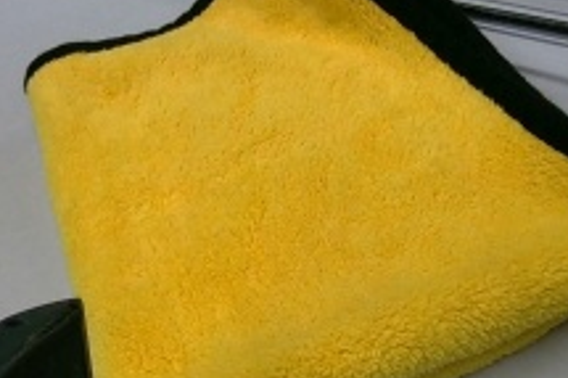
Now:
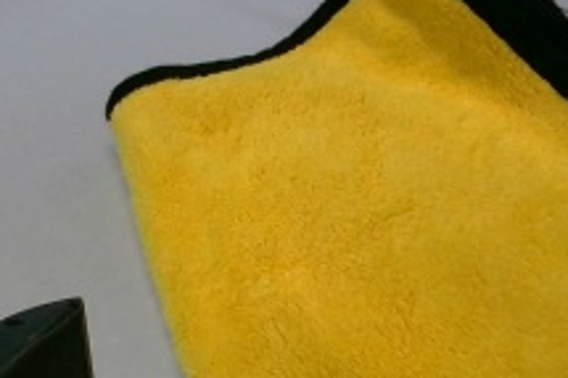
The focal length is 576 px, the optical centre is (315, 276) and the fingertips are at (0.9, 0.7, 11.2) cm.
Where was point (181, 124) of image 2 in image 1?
[87, 90]
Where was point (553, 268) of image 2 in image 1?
[386, 168]
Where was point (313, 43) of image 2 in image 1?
[207, 13]
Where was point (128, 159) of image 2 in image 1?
[39, 123]
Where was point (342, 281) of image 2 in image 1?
[207, 199]
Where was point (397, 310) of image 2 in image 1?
[250, 216]
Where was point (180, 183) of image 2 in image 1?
[81, 137]
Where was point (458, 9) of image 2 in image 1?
out of view
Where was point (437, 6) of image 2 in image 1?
out of view
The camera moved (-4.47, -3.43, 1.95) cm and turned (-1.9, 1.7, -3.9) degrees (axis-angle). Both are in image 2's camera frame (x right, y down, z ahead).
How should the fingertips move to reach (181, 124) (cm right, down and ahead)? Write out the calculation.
Match in image 1: (87, 90)
Lens distortion: small
With the camera's turn undone = (87, 90) rotated by (1.9, -1.7, 3.9) degrees = (78, 50)
Disparity in x = 78 − 181 = -103 px
Pixels from centre = 78 − 315 = -237 px
Depth = (focal length × move right − pixels from centre × move ahead) ÷ disparity = (576 × (-4.47) − (-237) × 1.95) ÷ (-103) = (-2574.72 − (-462.15)) ÷ (-103) = -2112.57 ÷ (-103) = 20.5 cm
Right of the camera = (x − centre x) × depth ÷ focal length = (181 − 315) × 20.5 ÷ 576 = -4.8 cm
Down from the camera = (y − centre y) × depth ÷ focal length = (124 − 276) × 20.5 ÷ 576 = -5.4 cm
From the fingertips = (right, down, depth) − fingertips = (-4.8, -5.4, 20.5) − (0.9, 0.7, 11.2) = (-5.7, -6.1, 9.3) cm
Would closing now pinch that exact spot? no
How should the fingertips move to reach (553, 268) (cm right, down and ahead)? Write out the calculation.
Match in image 1: (386, 168)
Lens distortion: small
With the camera's turn undone = (386, 168) rotated by (1.9, -1.7, 3.9) degrees = (377, 153)
Disparity in x = 377 − 553 = -176 px
Pixels from centre = 377 − 315 = 62 px
Depth = (focal length × move right − pixels from centre × move ahead) ÷ disparity = (576 × (-4.47) − 62 × 1.95) ÷ (-176) = (-2574.72 − 120.9) ÷ (-176) = -2695.62 ÷ (-176) = 15.3 cm
Right of the camera = (x − centre x) × depth ÷ focal length = (553 − 315) × 15.3 ÷ 576 = 6.3 cm
Down from the camera = (y − centre y) × depth ÷ focal length = (268 − 276) × 15.3 ÷ 576 = -0.2 cm
From the fingertips = (right, down, depth) − fingertips = (6.3, -0.2, 15.3) − (0.9, 0.7, 11.2) = (5.4, -0.9, 4.1) cm
Would closing now pinch that exact spot? no
